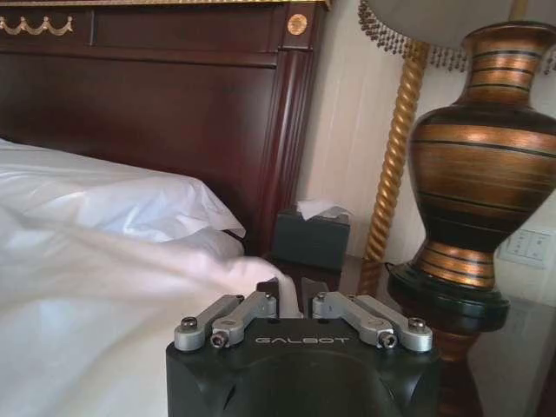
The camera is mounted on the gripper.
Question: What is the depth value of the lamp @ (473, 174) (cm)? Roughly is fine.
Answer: 41

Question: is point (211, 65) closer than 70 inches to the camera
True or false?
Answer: True

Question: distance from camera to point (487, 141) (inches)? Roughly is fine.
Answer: 16

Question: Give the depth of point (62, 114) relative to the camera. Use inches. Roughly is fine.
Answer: 42

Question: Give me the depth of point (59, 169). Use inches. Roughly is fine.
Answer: 25

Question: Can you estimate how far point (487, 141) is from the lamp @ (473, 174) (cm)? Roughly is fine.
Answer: 4

